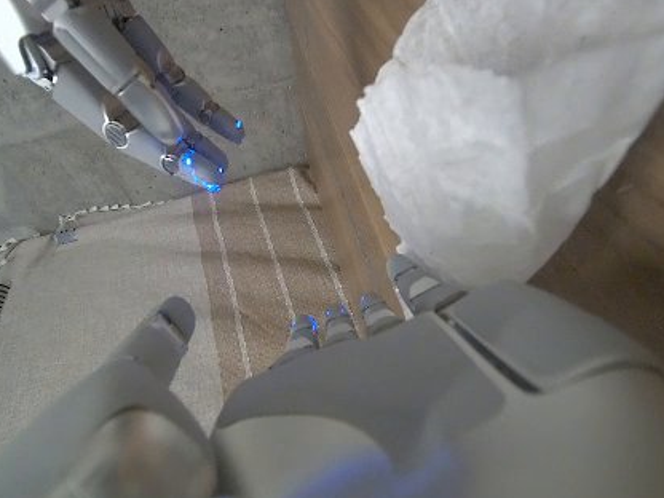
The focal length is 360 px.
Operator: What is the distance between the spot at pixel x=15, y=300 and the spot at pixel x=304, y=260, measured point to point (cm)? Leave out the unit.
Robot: 70.3
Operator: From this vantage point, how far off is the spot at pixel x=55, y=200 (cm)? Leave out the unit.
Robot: 91.0
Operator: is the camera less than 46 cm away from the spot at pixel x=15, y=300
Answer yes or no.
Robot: No
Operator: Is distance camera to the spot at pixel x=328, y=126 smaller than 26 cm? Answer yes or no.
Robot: No
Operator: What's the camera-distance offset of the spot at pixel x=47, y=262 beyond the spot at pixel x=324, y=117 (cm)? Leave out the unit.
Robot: 32.9
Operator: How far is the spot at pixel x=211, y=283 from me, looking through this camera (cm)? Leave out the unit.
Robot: 79.9
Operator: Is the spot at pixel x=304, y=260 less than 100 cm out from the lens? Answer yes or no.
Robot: Yes
